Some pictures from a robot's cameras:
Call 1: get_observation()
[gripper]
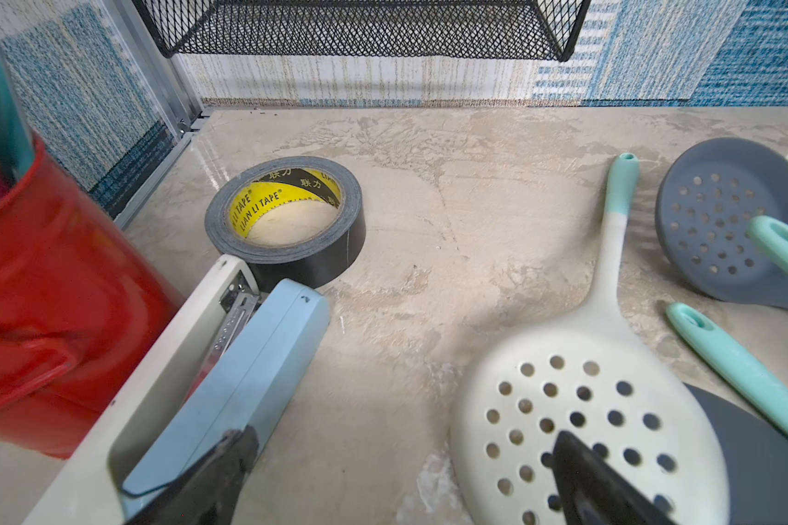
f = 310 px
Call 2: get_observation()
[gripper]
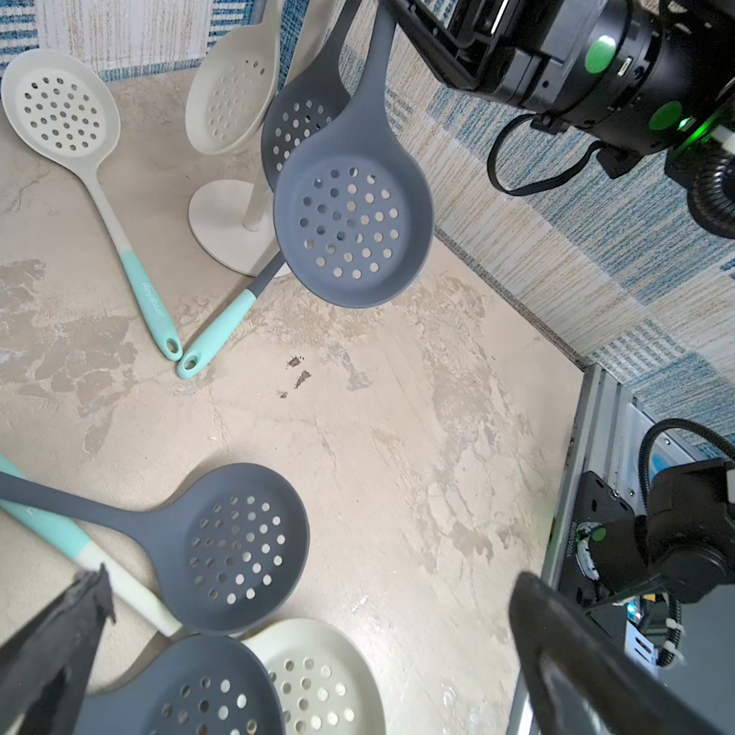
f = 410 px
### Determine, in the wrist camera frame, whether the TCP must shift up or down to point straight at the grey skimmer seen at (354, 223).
Up

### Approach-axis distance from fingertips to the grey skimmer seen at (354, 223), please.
Around 20.5 cm

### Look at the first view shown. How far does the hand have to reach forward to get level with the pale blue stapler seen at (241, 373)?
Around 3.9 cm

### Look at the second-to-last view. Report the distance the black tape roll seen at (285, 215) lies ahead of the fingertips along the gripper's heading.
Around 17.4 cm

